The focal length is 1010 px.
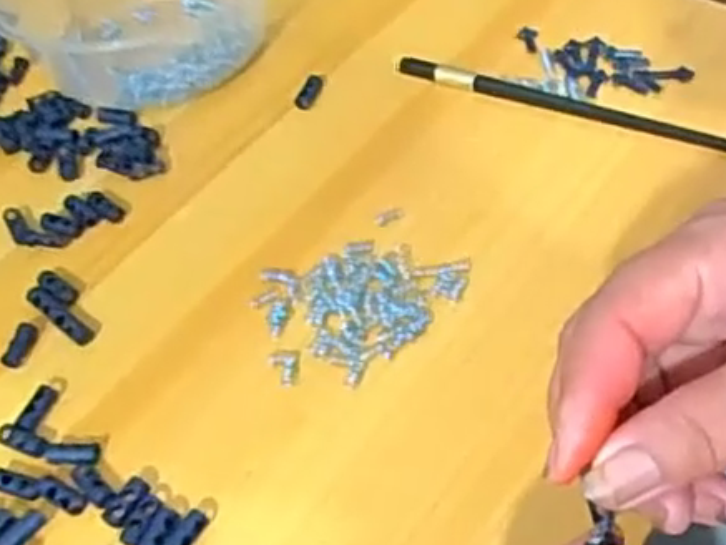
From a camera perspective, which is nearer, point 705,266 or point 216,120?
point 705,266

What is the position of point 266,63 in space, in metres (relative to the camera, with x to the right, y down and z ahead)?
(-0.046, -0.103, 0.509)

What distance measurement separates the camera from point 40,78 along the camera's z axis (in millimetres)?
515

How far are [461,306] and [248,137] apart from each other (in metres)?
0.14

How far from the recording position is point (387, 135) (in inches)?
18.89

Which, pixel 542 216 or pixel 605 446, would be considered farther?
pixel 542 216

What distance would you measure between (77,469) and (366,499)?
106 mm

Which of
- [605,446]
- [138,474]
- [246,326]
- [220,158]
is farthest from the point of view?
[220,158]

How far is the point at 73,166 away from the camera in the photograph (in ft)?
1.58

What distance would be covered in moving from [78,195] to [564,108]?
22.4cm

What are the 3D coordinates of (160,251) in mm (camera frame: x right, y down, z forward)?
(-85, -9, 444)

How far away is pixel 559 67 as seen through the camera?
1.609ft

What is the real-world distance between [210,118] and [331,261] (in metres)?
0.11

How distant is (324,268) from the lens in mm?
423

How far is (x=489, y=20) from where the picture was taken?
0.52 meters

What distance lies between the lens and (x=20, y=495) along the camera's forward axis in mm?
376

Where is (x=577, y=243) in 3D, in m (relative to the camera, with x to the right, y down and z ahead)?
(0.092, -0.013, 0.425)

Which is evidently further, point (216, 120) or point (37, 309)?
point (216, 120)

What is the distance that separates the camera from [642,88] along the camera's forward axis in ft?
1.56

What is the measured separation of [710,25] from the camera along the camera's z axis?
0.49 m

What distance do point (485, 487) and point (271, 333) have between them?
10.8cm

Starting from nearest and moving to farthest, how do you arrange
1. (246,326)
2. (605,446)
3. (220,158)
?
(605,446) < (246,326) < (220,158)

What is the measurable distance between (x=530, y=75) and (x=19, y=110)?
0.25 meters
